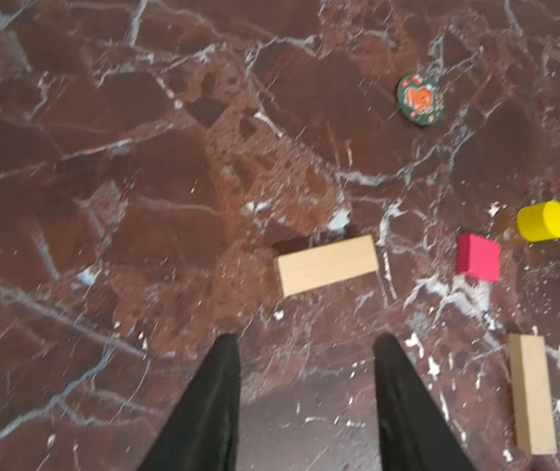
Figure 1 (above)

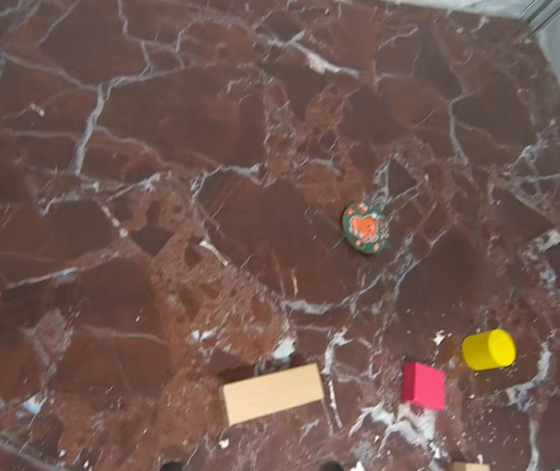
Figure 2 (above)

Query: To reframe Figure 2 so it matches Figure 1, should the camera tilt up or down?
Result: Down.
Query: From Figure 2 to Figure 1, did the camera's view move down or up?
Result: Down.
